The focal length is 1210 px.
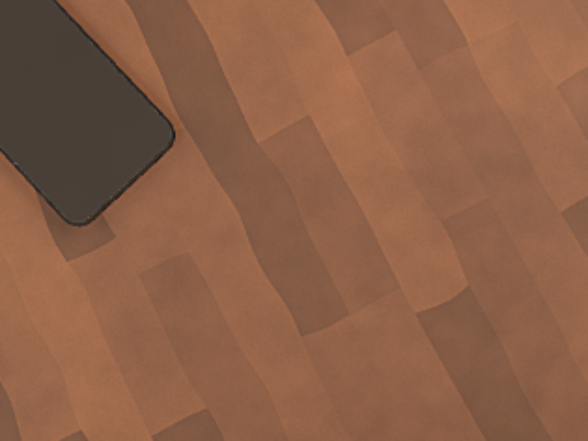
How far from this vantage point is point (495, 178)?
60.5 centimetres

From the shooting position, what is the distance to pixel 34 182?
0.58 m

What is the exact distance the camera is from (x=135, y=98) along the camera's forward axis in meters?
0.59

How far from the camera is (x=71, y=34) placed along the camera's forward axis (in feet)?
1.92

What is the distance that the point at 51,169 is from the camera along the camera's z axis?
58.1 centimetres

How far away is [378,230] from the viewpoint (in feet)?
1.97
